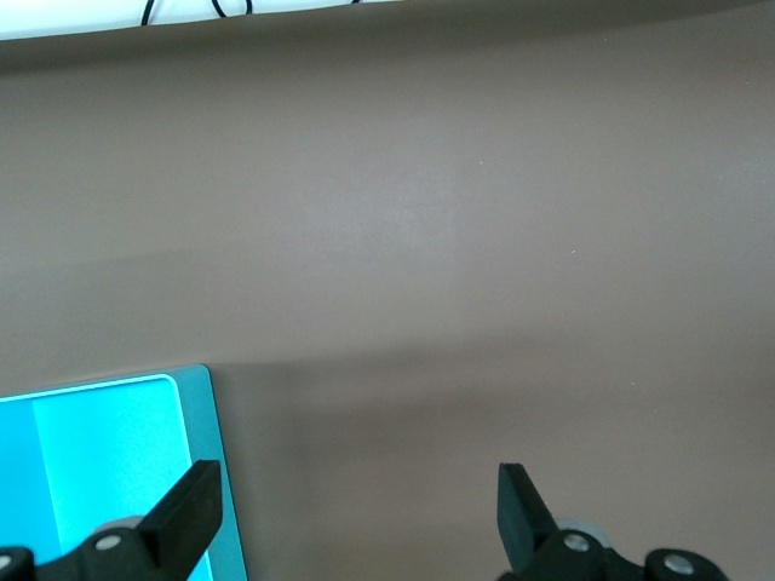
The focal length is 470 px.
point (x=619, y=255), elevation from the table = 0.0 cm.
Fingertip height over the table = 39.5 cm.
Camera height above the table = 55.5 cm.
